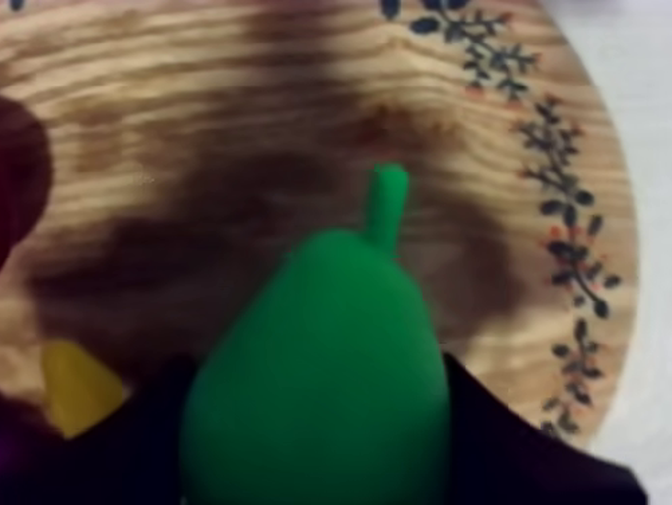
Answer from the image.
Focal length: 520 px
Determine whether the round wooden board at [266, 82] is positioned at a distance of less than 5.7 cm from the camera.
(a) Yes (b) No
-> b
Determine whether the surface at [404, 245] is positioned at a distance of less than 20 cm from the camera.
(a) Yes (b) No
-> a
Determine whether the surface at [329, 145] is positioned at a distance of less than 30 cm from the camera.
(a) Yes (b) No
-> a
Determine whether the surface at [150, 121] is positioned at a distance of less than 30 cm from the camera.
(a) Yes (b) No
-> a
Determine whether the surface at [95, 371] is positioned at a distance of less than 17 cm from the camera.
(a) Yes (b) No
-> a
